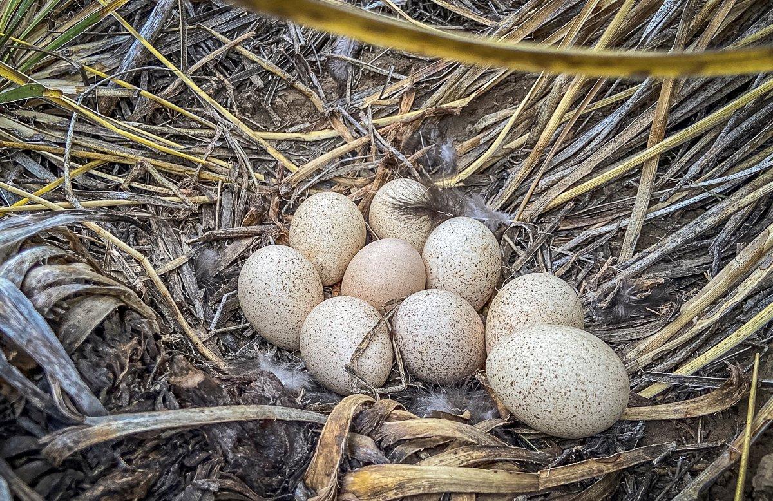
The width across the feather tuft near x=444, y=207 works out to 0.7 inches.
The length of the clutch of eggs near x=433, y=315 is about 7.8 inches.
In this image, the depth of the clutch of eggs near x=433, y=315 is roughly 13.9 inches.
Edge to edge, the eggshell near x=560, y=380 spans 1.8 inches.
The distance separating the clutch of eggs near x=433, y=315 and the feather tuft near x=444, y=207 is roughly 3.2 inches.
The feather tuft near x=444, y=207 appears at a camera distance of 16.1 inches.
From the look of it, the eggshell near x=560, y=380 is 12.1 inches from the camera.
The real-world length of the feather tuft near x=444, y=207 comes to approximately 2.7 inches.
